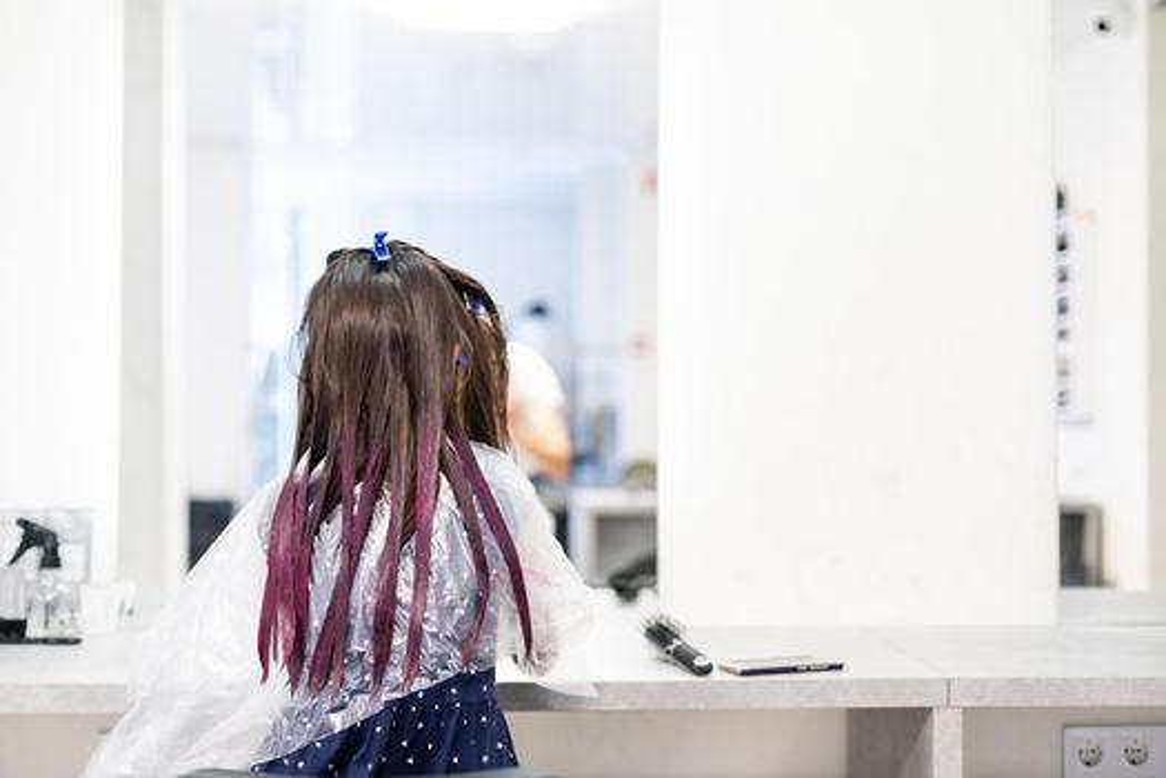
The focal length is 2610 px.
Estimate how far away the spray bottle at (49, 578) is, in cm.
341.5
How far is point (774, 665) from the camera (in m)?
3.19
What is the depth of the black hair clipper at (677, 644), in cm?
327.6
